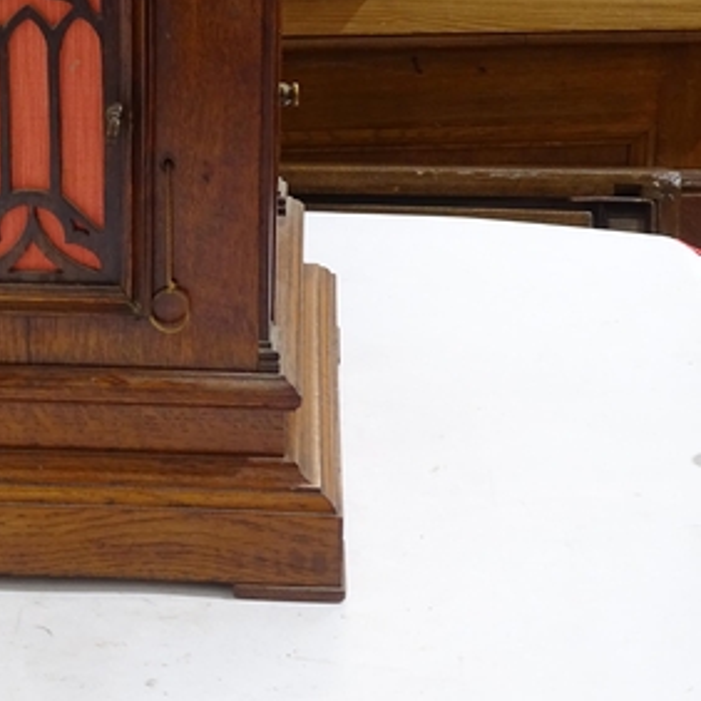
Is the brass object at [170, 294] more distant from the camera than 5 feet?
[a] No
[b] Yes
[a] No

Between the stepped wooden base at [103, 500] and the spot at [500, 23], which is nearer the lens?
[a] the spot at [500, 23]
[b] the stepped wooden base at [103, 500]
[b] the stepped wooden base at [103, 500]

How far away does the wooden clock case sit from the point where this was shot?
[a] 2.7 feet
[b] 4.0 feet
[b] 4.0 feet

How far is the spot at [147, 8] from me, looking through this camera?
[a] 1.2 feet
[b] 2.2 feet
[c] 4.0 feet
[c] 4.0 feet

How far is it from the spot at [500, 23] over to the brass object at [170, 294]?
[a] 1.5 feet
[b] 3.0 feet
[b] 3.0 feet

